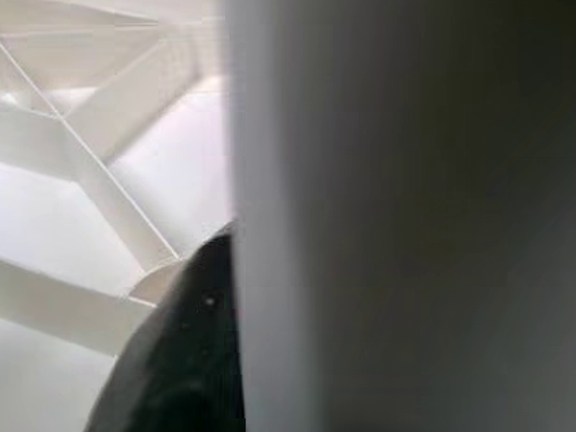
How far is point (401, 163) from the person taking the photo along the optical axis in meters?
0.054

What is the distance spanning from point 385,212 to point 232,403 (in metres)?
0.028

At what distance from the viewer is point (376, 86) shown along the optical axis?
0.053 meters

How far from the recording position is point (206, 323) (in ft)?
0.220

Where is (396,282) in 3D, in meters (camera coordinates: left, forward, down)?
(-0.012, 0.059, 0.007)

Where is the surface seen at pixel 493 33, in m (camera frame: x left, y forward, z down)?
(-0.018, 0.047, -0.016)

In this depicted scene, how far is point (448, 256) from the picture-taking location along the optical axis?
0.184ft

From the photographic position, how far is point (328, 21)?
53 mm

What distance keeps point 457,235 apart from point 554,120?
0.014 metres

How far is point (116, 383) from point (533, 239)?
4.7cm

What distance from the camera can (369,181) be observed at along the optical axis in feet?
0.185

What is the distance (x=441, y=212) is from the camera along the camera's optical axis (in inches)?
2.15

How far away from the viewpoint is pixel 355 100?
5.5 centimetres

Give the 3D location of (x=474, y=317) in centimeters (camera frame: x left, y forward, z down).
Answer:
(-2.0, 5.8, 1.1)

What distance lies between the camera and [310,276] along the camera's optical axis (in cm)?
6.3

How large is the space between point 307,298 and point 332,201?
0.012 metres

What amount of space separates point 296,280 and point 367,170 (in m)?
0.016

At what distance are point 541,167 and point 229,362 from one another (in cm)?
4.0
